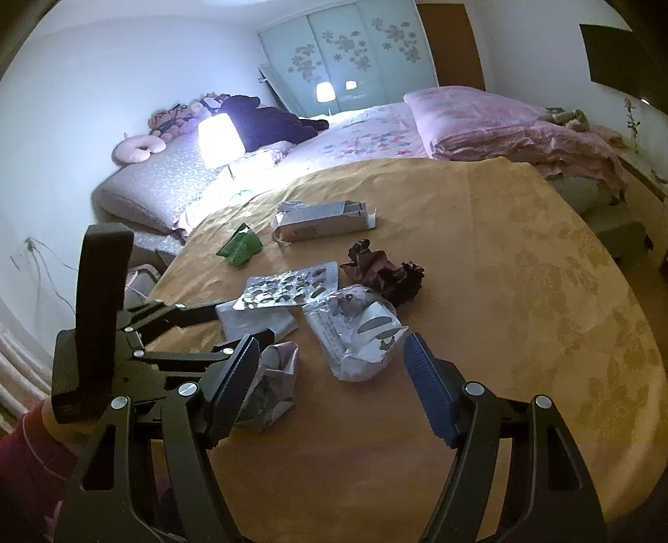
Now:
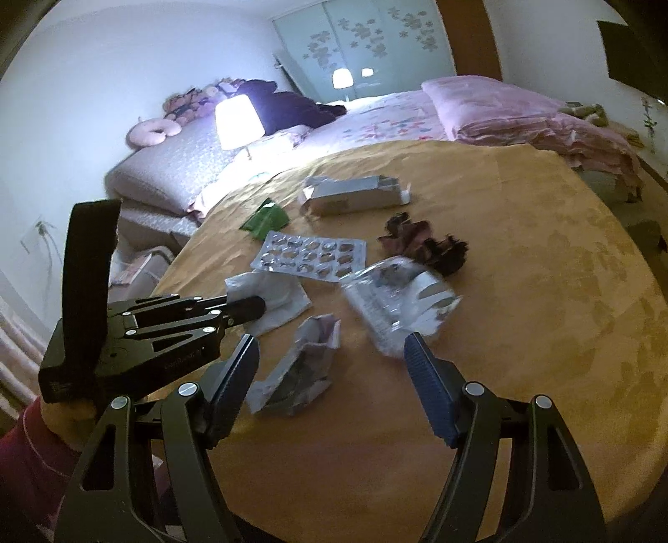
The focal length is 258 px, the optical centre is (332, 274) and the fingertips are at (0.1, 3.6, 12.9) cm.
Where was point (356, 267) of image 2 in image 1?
[328, 288]
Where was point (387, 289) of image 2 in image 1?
[342, 317]
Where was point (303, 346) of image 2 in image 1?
[264, 371]
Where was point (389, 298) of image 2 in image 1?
[344, 327]
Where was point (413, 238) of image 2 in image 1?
[370, 267]
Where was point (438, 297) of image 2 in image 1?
[384, 328]
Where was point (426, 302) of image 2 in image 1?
[374, 332]
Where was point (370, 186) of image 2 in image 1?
[336, 213]
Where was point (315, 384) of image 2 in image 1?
[278, 405]
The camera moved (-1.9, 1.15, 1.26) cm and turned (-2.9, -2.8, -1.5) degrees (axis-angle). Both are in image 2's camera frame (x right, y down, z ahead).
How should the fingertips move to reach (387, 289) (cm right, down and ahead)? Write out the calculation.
Match in image 1: (342, 317)
Lens distortion: small
Without the rotation = (342, 317) rotated by (2.9, 2.8, 1.5) degrees = (354, 304)
Disparity in x = 354 − 387 = -33 px
Pixels from centre = 354 − 332 = 22 px
Depth = (focal length × move right − pixels from centre × move ahead) ÷ disparity = (258 × (-1.9) − 22 × 1.26) ÷ (-33) = (-490.2 − 27.72) ÷ (-33) = -517.92 ÷ (-33) = 15.7 cm
Right of the camera = (x − centre x) × depth ÷ focal length = (387 − 332) × 15.7 ÷ 258 = 3.3 cm
Down from the camera = (y − centre y) × depth ÷ focal length = (289 − 274) × 15.7 ÷ 258 = 0.9 cm
Offset = (right, down, depth) − fingertips = (3.3, 0.9, 15.7) − (0.1, 3.6, 12.9) = (3.2, -2.7, 2.8) cm
If I closed now, would that point be between the fingertips? no
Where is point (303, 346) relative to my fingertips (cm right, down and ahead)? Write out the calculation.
Match in image 1: (264, 371)
Lens distortion: too large to triangulate
Depth by eye ≈ 13.1 cm
Right of the camera = (x − centre x) × depth ÷ focal length = (303 − 332) × 13.1 ÷ 258 = -1.5 cm
Down from the camera = (y − centre y) × depth ÷ focal length = (346 − 274) × 13.1 ÷ 258 = 3.7 cm
Offset = (right, down, depth) − fingertips = (-1.5, 3.7, 13.1) − (0.1, 3.6, 12.9) = (-1.6, 0.1, 0.2) cm
If I closed now, would that point be between the fingertips? yes
